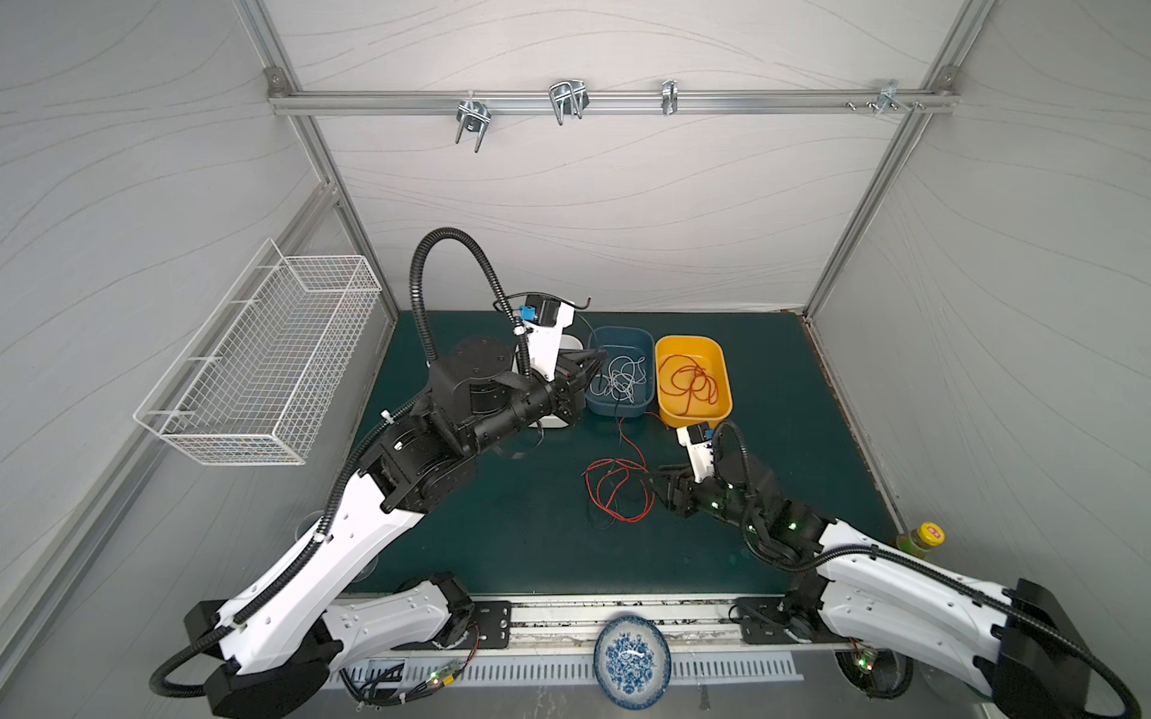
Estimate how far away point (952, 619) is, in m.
0.459
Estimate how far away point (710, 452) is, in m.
0.705
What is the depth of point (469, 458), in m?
0.417
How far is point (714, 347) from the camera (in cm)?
108.3
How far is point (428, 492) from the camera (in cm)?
38.8
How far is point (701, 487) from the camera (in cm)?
69.1
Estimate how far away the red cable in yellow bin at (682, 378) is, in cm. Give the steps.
True span: about 13.8 cm
Edges: (667, 356), (698, 400)
Span in the image = sqrt((698 - 667)^2 + (400 - 356)^2) = 54 px
Focal length: about 440 px
Depth = focal length * true span / span in the image = 440 * 13.8 / 54 = 112.4 cm
